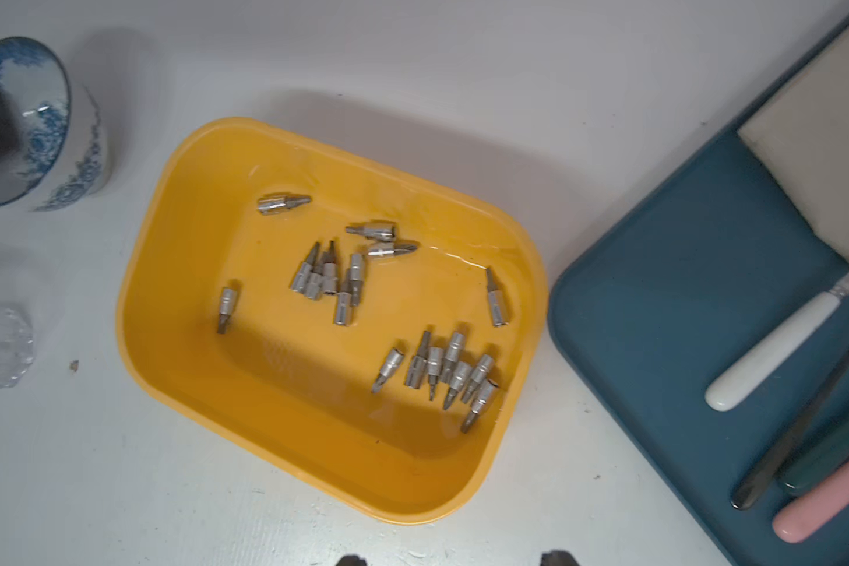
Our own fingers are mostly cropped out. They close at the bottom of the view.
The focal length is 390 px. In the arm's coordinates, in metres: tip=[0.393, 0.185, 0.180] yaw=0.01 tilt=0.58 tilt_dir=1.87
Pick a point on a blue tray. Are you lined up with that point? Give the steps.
Blue tray: at (713, 259)
Spot straight below the gripper: (467, 446)
Offset right in the picture ≈ 0.149 m
Offset up in the picture ≈ 0.110 m
Picture right, in the arm's axes = (cos(yaw), sin(yaw)) = (cos(0.01), sin(0.01)) = (1.000, 0.010)
Picture up, in the arm's axes = (-sin(yaw), cos(yaw)) = (-0.010, 1.000)
Move = offset right × picture right + offset up × picture up = 0.149 × (1.000, 0.010) + 0.110 × (-0.010, 1.000) = (0.148, 0.111) m
Goal = tip + move = (0.393, 0.185) + (0.148, 0.111) = (0.541, 0.296) m
Distance to move = √(0.148² + 0.111²) = 0.185 m
Lined up (within 0.02 m)? 0.185 ≥ 0.02, so no
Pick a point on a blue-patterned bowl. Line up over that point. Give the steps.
Blue-patterned bowl: at (53, 171)
Spot straight below the gripper: (467, 446)
Offset right in the picture ≈ -0.296 m
Offset up in the picture ≈ 0.178 m
Picture right, in the arm's axes = (cos(yaw), sin(yaw)) = (cos(0.01), sin(0.01)) = (1.000, 0.010)
Picture up, in the arm's axes = (-sin(yaw), cos(yaw)) = (-0.010, 1.000)
Move = offset right × picture right + offset up × picture up = -0.296 × (1.000, 0.010) + 0.178 × (-0.010, 1.000) = (-0.298, 0.175) m
Goal = tip + move = (0.393, 0.185) + (-0.298, 0.175) = (0.095, 0.360) m
Distance to move = √((-0.298)² + 0.175²) = 0.346 m
Lined up to begin with (within 0.02 m)? 0.346 ≥ 0.02, so no
